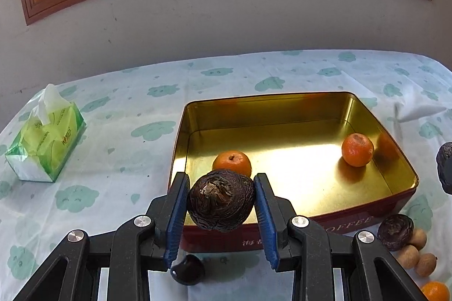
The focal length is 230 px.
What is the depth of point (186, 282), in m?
0.143
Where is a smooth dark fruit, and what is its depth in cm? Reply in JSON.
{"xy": [189, 271], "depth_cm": 14.7}
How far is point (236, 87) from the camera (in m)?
0.418
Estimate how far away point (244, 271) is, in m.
0.159
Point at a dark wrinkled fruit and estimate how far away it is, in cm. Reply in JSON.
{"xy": [222, 200], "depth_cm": 10.2}
